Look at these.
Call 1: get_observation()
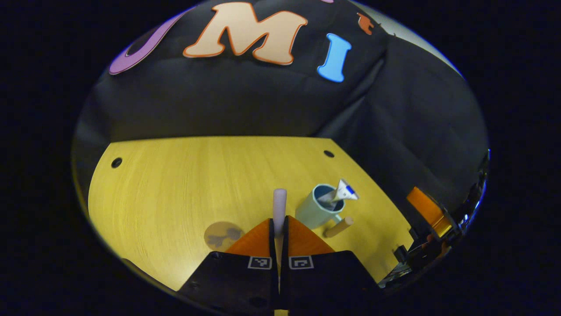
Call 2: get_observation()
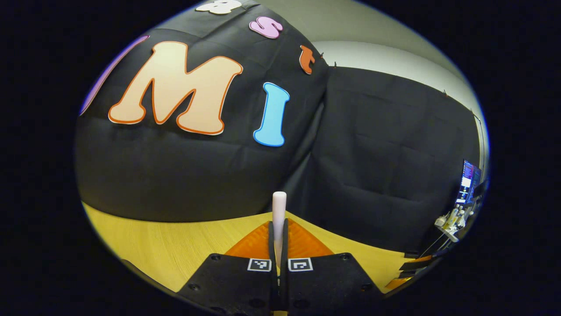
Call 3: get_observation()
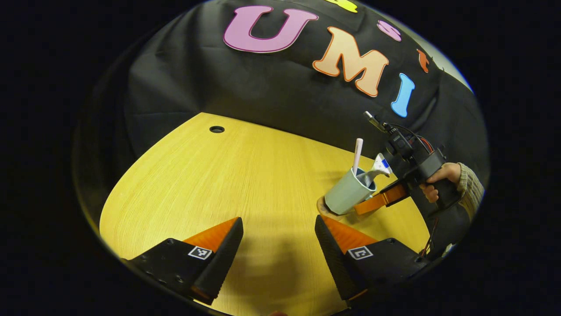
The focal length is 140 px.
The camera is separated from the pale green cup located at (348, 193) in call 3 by 263 mm.
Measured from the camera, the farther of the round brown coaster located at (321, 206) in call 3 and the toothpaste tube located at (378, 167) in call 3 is the round brown coaster.
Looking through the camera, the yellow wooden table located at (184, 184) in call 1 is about 275 mm away.
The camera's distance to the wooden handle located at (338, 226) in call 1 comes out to 247 mm.
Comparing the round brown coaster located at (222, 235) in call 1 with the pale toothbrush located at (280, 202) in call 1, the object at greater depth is the round brown coaster.
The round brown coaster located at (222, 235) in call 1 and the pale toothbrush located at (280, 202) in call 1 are 189 mm apart.
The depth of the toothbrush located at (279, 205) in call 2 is 119 mm.
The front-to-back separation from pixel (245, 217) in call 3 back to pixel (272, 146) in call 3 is 244 mm.
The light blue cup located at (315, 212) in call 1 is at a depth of 250 mm.
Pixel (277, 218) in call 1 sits 126 mm from the camera.
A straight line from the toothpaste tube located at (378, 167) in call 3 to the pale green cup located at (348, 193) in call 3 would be 87 mm long.
